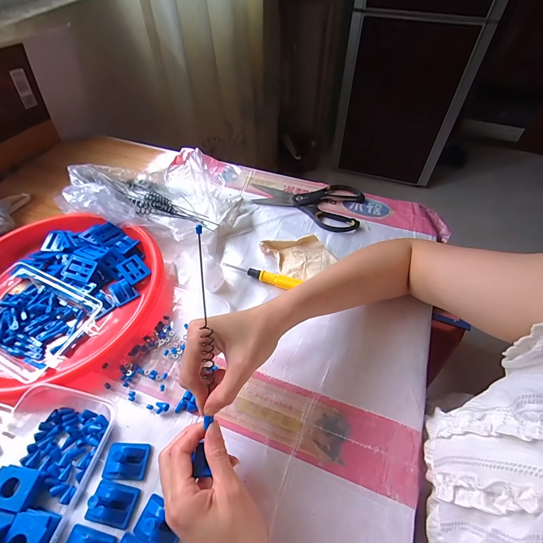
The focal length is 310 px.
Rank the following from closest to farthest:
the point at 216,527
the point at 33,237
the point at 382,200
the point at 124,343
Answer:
the point at 216,527
the point at 124,343
the point at 33,237
the point at 382,200

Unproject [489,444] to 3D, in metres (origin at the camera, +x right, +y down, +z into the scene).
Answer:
(0.183, 0.145, 0.263)

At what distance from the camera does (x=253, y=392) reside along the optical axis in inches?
15.15

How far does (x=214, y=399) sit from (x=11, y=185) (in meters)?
0.678

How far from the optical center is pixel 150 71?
3.235 feet

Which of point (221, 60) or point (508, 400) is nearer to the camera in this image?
point (508, 400)

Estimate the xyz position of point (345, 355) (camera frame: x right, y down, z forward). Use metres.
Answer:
(0.097, 0.111, 0.413)

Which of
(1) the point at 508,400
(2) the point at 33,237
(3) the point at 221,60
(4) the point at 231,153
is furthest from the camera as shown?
(4) the point at 231,153

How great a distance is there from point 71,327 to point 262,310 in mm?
298

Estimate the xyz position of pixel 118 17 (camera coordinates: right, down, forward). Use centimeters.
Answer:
(-40.7, -67.6, 83.1)

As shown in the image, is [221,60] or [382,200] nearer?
[382,200]

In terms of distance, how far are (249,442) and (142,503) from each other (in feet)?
0.394

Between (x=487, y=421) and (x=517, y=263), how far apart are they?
0.488ft

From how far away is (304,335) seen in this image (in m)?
0.426

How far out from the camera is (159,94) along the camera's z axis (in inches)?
41.15

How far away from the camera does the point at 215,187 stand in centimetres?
58.3

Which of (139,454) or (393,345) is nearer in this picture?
(139,454)

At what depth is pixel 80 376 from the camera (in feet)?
1.297

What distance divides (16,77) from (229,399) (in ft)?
2.454

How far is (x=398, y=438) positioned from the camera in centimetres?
35.0

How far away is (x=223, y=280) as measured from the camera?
0.481m

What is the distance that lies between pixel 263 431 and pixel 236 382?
0.113 metres

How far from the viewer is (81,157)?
0.718 m
